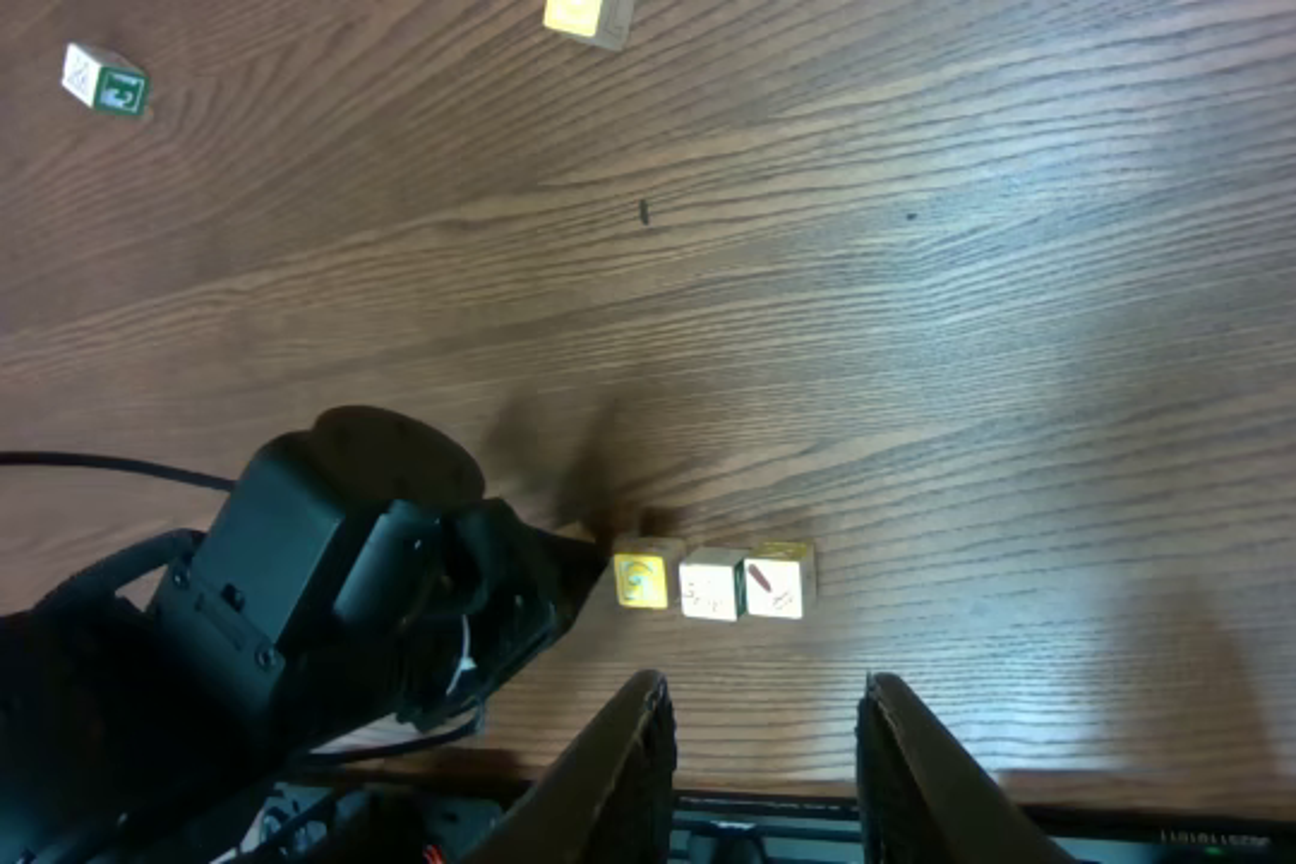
Quick one: depth of the small wooden block at 649,555? Reply in plain English. Roughly 42.1 centimeters from the viewpoint.
Measure the width of the small wooden block at 649,555 from the image. Reply in plain English. Around 3.4 centimeters, I'd say.
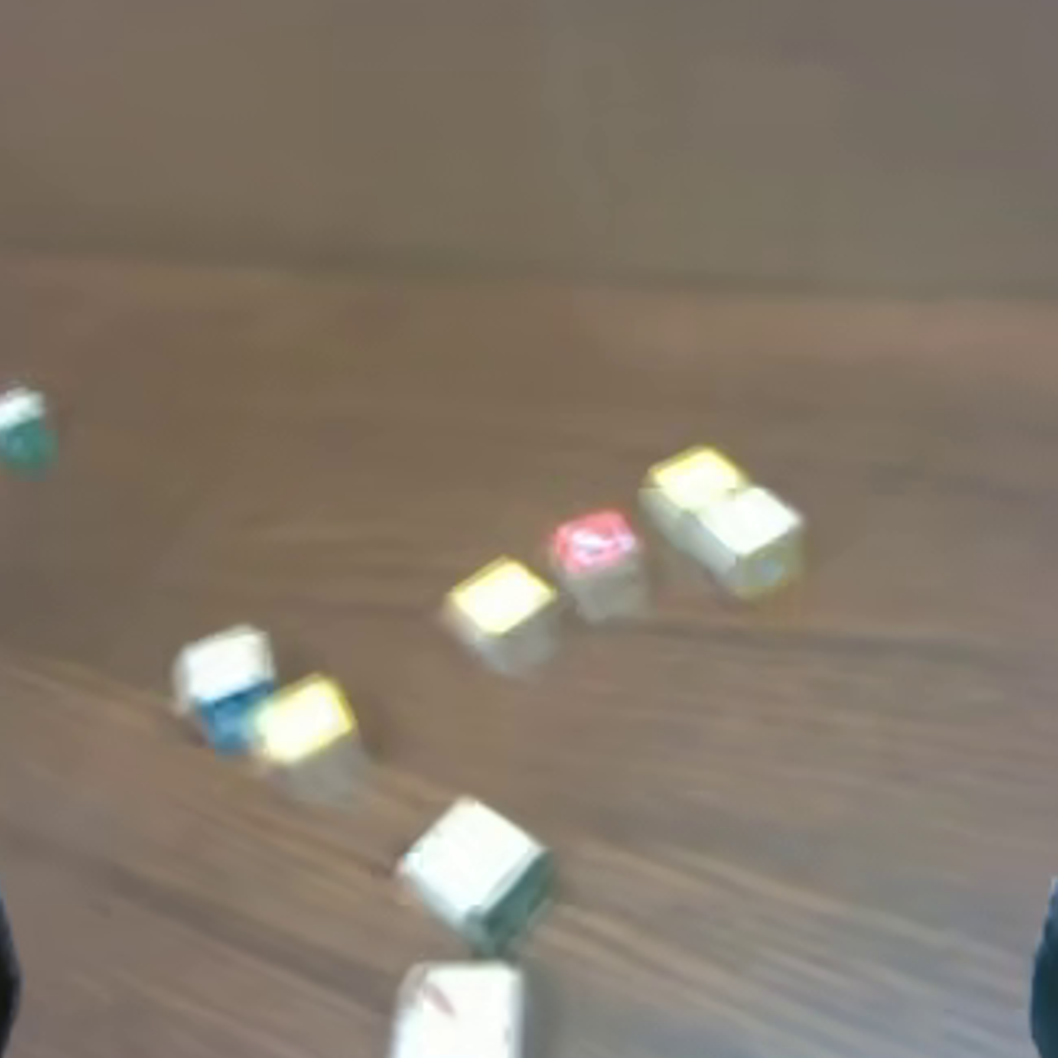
Quick one: depth of the small wooden block at 307,737? Reply in plain English. Roughly 38.4 centimeters from the viewpoint.
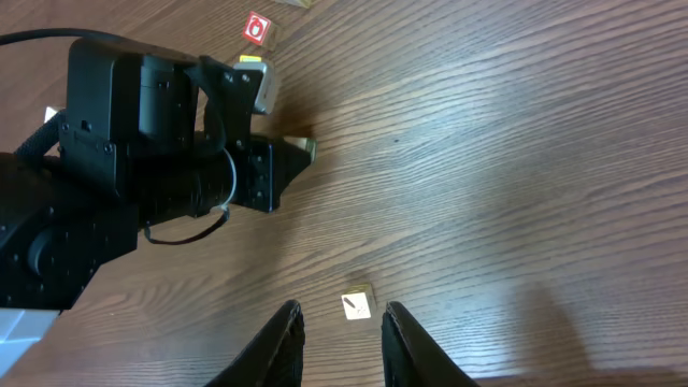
Quick one: depth of the block at 357,297? Reply in plain English. Roughly 40.2 centimeters from the viewpoint.
